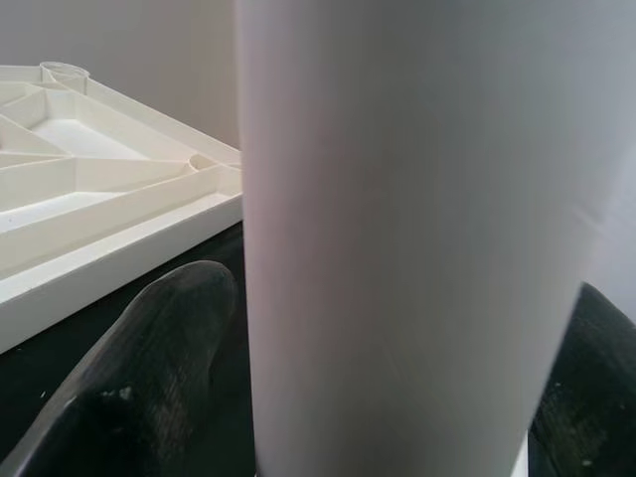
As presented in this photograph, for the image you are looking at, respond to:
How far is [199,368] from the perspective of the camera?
0.072 meters

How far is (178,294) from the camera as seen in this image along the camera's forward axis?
7.3 cm

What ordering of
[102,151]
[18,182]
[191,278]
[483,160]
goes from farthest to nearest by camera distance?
[102,151] > [18,182] > [191,278] > [483,160]

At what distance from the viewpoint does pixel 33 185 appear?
0.985 feet

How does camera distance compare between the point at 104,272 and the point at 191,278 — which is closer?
the point at 191,278

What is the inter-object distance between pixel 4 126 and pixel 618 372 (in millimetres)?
469

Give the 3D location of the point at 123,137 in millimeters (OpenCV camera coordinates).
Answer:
(-214, -106, 440)

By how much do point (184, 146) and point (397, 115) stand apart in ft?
1.379

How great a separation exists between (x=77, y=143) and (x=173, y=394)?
0.429m

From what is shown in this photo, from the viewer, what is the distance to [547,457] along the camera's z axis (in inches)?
2.69

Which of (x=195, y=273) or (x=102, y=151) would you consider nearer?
(x=195, y=273)

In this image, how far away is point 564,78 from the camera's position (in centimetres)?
4.9

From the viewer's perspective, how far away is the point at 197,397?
7.1 cm

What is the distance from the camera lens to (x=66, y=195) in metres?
0.316

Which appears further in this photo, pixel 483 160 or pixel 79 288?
pixel 79 288

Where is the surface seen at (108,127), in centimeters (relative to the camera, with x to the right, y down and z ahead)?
(-23.5, -11.9, 44.9)

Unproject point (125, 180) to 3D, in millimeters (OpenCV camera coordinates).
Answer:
(-169, -47, 351)

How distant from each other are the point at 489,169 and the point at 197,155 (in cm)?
40.7

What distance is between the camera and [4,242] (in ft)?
0.771

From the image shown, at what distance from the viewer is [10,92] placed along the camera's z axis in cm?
44.9

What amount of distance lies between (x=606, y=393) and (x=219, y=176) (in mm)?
366

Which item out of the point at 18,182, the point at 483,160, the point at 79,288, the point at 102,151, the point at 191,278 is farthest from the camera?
the point at 102,151
